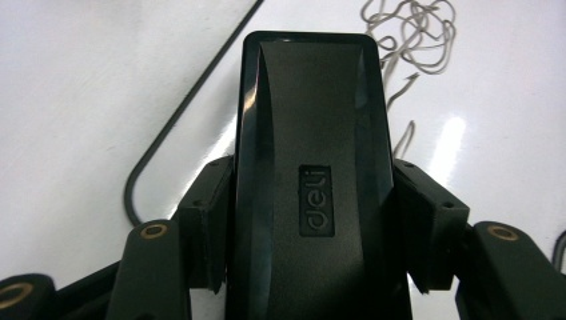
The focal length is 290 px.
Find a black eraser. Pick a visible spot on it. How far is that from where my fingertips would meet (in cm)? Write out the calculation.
Where the fingertips would meet: pixel (309, 176), depth ≈ 11.2 cm
Black eraser: pixel (310, 174), depth ≈ 7.7 cm
Forward = object depth − fingertip depth = 7.7 − 11.2 = -3.5 cm
Right of the fingertips ≈ -0.3 cm
Down from the fingertips ≈ -0.3 cm
Total distance = √(forward² + right² + down²) = √((-3.5)² + (-0.3)² + (-0.3)²) = 3.5 cm
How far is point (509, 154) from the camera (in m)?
0.121
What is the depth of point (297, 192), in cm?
7.6
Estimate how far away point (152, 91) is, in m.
0.131
